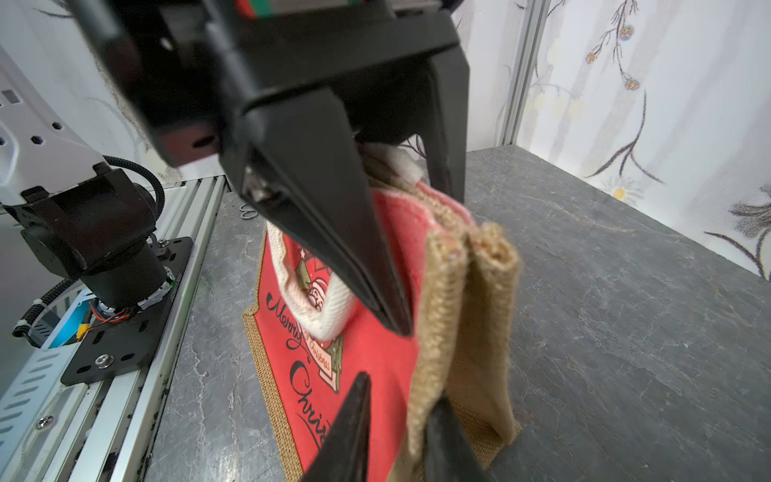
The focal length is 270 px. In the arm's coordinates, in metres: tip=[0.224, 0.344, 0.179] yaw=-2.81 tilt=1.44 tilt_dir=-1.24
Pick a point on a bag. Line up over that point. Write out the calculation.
Bag: at (335, 337)
Spot straight below the gripper: (393, 398)
Error right in the image ≈ -0.029 m
Error up in the image ≈ 0.039 m
Image right, in the arm's axes = (cos(yaw), sin(yaw)) = (cos(-2.81), sin(-2.81)) = (-0.946, -0.326)
Image up, in the arm's axes = (-sin(yaw), cos(yaw)) = (0.326, -0.946)
Move = error right × image right + error up × image up = -0.029 × (-0.946, -0.326) + 0.039 × (0.326, -0.946) = (0.040, -0.027) m
New position = tip + move = (0.224, 0.344) + (0.040, -0.027) = (0.264, 0.317) m
Distance to move = √(0.040² + (-0.027)²) = 0.048 m
Lined up before moving (within 0.02 m)? 0.048 ≥ 0.02, so no
